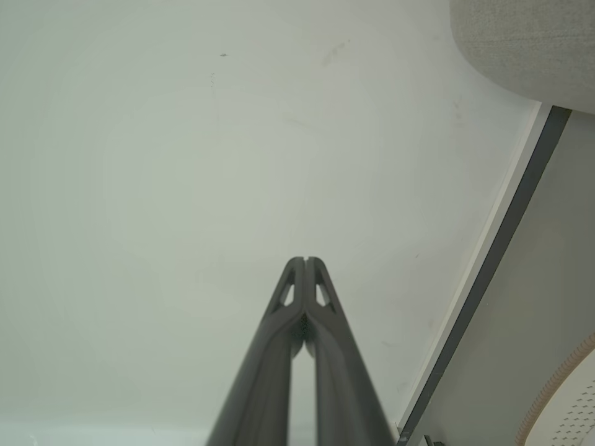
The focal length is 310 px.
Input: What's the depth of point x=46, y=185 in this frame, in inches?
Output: 21 inches.
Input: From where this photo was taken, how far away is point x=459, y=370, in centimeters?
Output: 76 centimeters.
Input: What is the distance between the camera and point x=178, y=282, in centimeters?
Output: 65 centimeters.
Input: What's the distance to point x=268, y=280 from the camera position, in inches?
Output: 26 inches.
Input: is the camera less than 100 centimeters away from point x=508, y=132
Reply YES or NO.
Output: YES.
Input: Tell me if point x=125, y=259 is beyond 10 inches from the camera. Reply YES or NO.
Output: YES.
